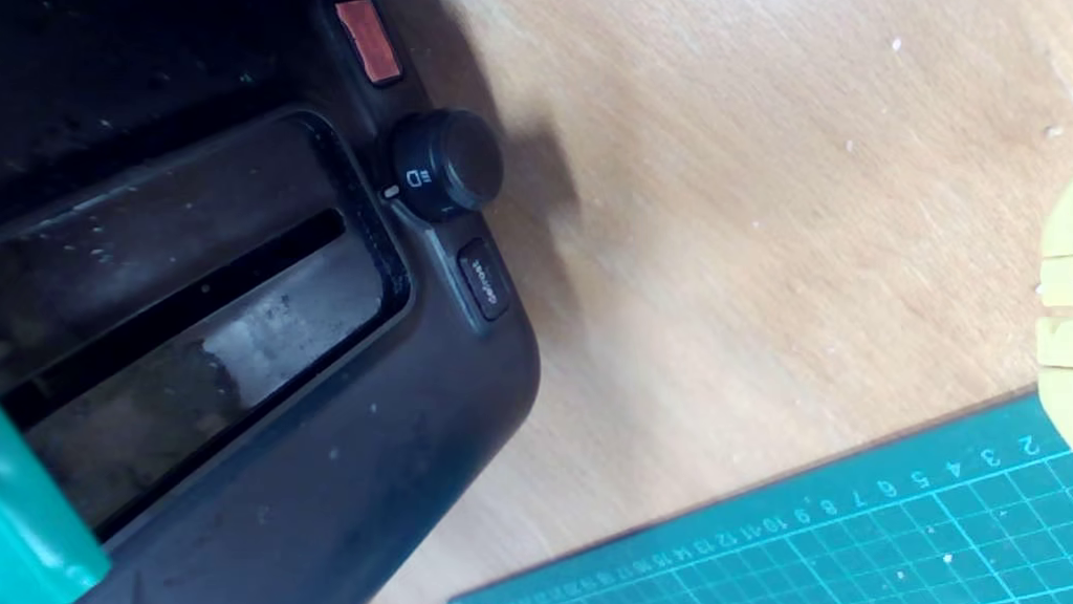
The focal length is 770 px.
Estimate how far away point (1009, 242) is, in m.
0.302
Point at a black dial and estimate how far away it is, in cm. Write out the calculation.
Position in the image: (444, 142)
Edges: (392, 157), (502, 173)
Size in the image = √((502 - 392)² + (173 - 157)²) = 111 px
Real size ≈ 4.3 cm
Depth = focal length × real size / size in the image = 770 × 4.3 / 111 = 29.8 cm
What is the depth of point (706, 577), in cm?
44.1
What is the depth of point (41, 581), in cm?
16.1
